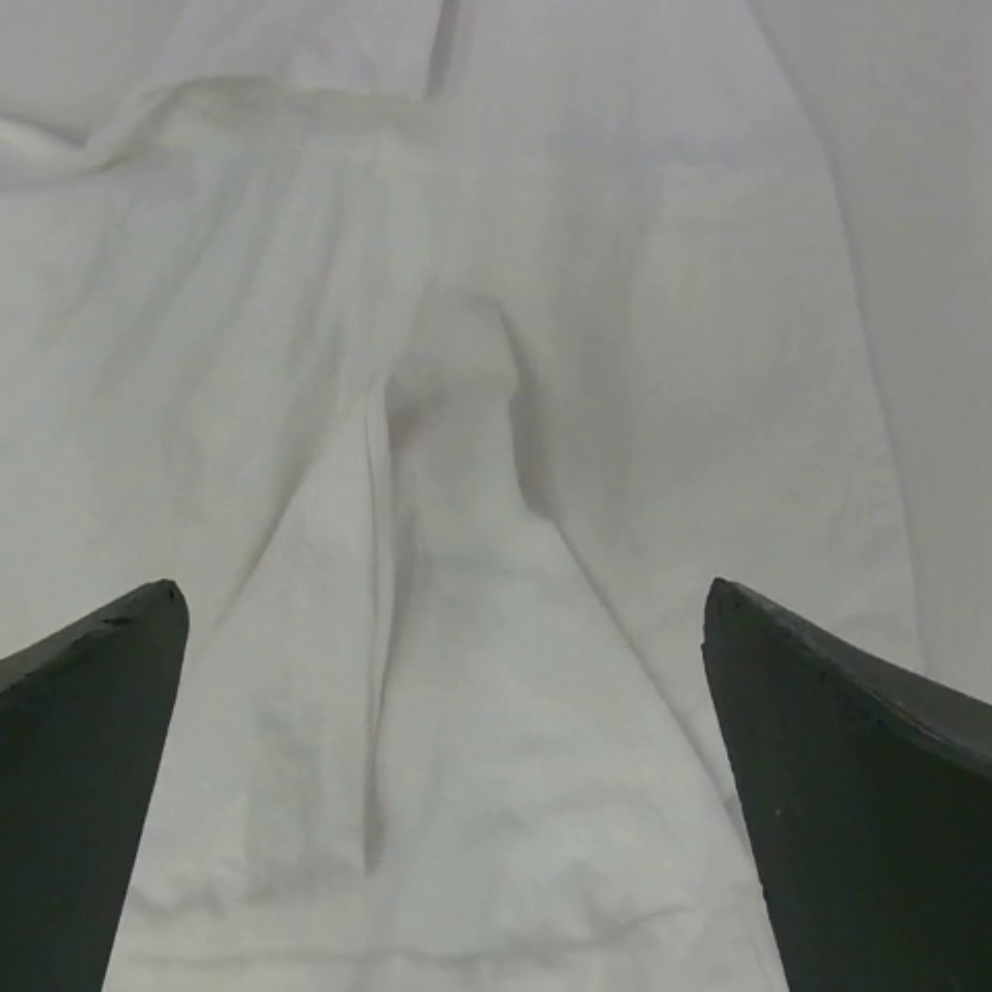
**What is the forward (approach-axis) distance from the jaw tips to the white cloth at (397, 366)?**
Approximately 4.1 inches

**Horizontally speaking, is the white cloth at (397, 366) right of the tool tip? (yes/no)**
No

